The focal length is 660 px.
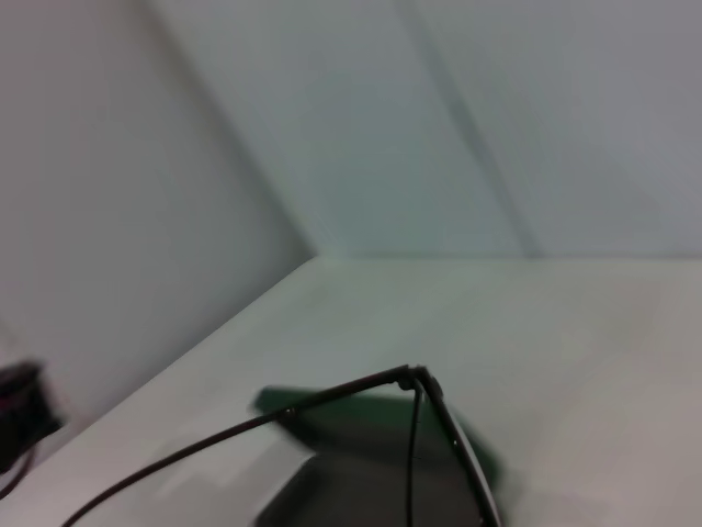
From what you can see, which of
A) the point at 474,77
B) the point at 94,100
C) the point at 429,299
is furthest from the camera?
the point at 94,100

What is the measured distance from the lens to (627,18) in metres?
0.38

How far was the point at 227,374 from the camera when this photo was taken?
0.72m

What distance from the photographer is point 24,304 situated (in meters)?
0.74

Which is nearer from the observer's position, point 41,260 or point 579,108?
point 579,108

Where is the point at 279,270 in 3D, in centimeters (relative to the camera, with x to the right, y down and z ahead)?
(-11.0, 0.7, 92.1)

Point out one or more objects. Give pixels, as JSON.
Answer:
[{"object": "case", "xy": [369, 415]}, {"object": "glasses", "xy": [417, 379]}]

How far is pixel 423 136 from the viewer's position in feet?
1.92

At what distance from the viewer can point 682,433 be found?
34.4 centimetres

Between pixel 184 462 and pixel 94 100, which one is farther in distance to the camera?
pixel 94 100

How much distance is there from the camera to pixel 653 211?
0.45 metres

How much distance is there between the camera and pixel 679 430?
345 mm

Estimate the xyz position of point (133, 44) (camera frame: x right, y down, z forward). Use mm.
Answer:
(-261, -256, 777)

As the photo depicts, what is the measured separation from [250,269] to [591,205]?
1.697 feet

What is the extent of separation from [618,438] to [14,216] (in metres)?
0.64

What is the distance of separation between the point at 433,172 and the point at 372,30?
5.46 inches

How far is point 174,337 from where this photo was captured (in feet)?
2.77

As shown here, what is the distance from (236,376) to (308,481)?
0.897 ft
